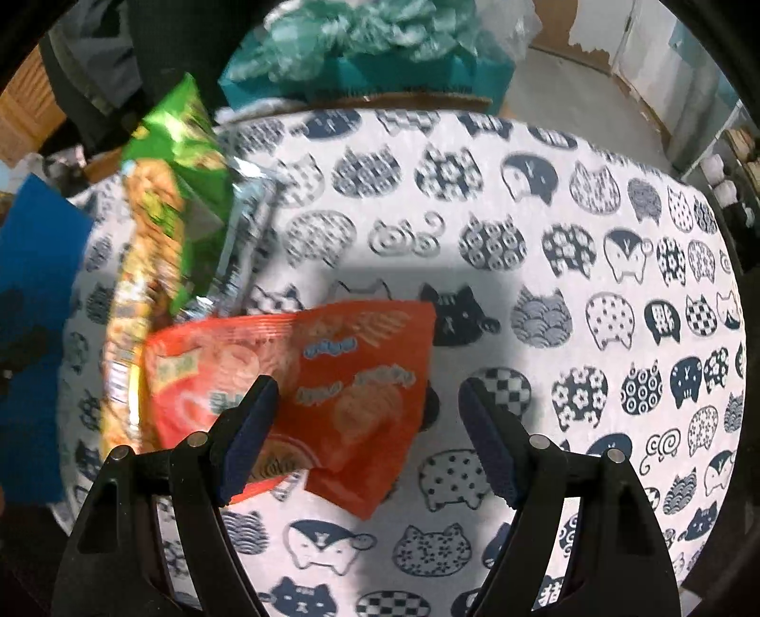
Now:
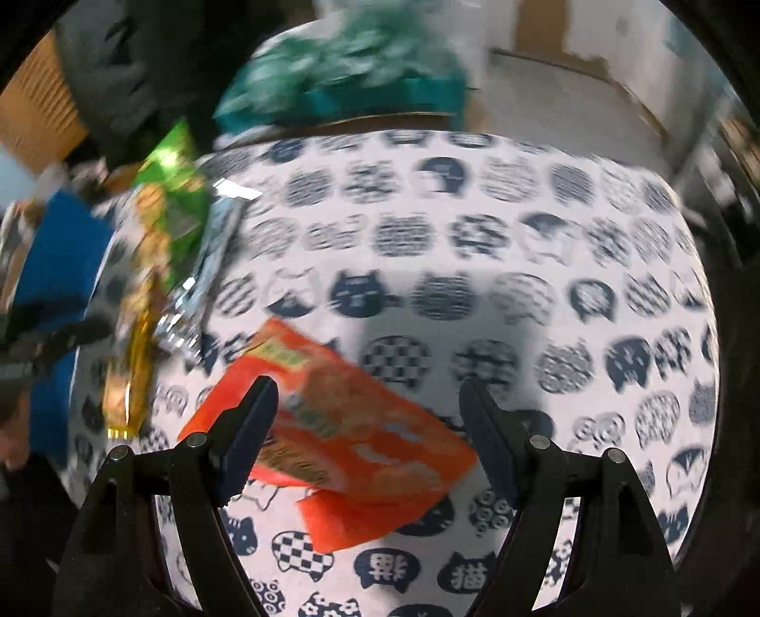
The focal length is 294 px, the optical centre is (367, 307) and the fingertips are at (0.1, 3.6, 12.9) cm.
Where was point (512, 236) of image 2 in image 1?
[601, 252]
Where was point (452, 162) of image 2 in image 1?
[542, 162]
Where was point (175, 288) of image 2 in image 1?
[187, 307]
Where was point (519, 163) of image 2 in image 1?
[603, 172]
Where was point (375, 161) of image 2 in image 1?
[449, 149]
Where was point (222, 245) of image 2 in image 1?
[254, 243]
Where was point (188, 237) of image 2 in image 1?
[203, 234]
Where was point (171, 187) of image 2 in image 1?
[176, 163]
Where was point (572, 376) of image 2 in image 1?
[647, 396]
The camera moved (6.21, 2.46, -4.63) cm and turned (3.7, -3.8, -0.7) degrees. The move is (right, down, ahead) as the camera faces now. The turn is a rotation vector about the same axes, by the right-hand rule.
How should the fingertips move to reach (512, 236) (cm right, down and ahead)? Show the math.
Same point in image 1: (601, 252)
Lens distortion: too large to triangulate
Depth ≈ 18.4 cm
Right of the camera ≈ 10.2 cm
Down from the camera ≈ -5.0 cm
From the fingertips = (right, down, depth) - fingertips = (10.2, -5.0, 18.4) - (0.1, 3.6, 12.9) = (10.1, -8.6, 5.5) cm
If I closed now, would that point be between the fingertips? no
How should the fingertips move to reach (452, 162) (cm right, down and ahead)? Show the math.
Same point in image 1: (542, 162)
Lens distortion: too large to triangulate
Depth ≈ 19.9 cm
Right of the camera ≈ 6.5 cm
Down from the camera ≈ -11.2 cm
From the fingertips = (right, down, depth) - fingertips = (6.5, -11.2, 19.9) - (0.1, 3.6, 12.9) = (6.4, -14.8, 7.0) cm
If I closed now, would that point be between the fingertips? no
